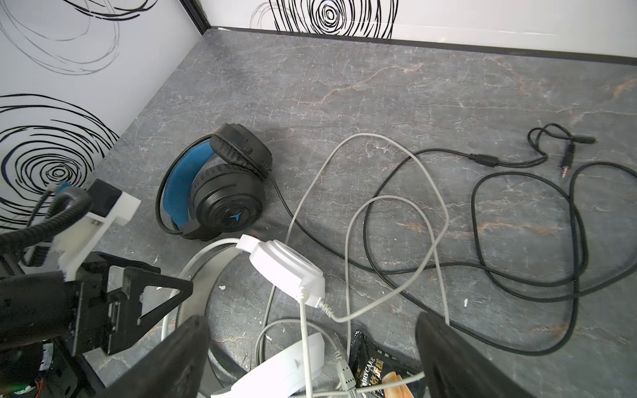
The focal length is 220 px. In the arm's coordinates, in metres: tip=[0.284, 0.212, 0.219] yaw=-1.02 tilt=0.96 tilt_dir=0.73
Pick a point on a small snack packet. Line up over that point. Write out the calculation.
Small snack packet: pixel (372, 368)
Where the gripper would land: (348, 320)
Error right in the image ≈ 0.022 m
Error up in the image ≈ -0.044 m
Image right, in the arm's axes = (cos(yaw), sin(yaw)) = (cos(-1.02), sin(-1.02)) = (0.523, -0.852)
Image up, in the arm's axes = (-sin(yaw), cos(yaw)) = (0.852, 0.523)
Move = error right × image right + error up × image up = 0.022 × (0.523, -0.852) + (-0.044) × (0.852, 0.523) = (-0.026, -0.042) m
Goal = tip + move = (0.284, 0.212) + (-0.026, -0.042) = (0.258, 0.170) m
Distance to move = √((-0.026)² + (-0.042)²) = 0.049 m
Lined up before the move (within 0.02 m)? 0.049 ≥ 0.02, so no
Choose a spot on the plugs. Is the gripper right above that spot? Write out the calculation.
Plugs: pixel (566, 160)
Where the gripper would land: (348, 320)
Error right in the image ≈ 0.287 m
Error up in the image ≈ 0.167 m
Image right, in the arm's axes = (cos(yaw), sin(yaw)) = (cos(-1.02), sin(-1.02)) = (0.523, -0.852)
Image up, in the arm's axes = (-sin(yaw), cos(yaw)) = (0.852, 0.523)
Move = error right × image right + error up × image up = 0.287 × (0.523, -0.852) + 0.167 × (0.852, 0.523) = (0.292, -0.157) m
Goal = tip + move = (0.284, 0.212) + (0.292, -0.157) = (0.576, 0.055) m
Distance to move = √(0.292² + (-0.157)²) = 0.332 m
Lined up (within 0.02 m)? 0.332 ≥ 0.02, so no
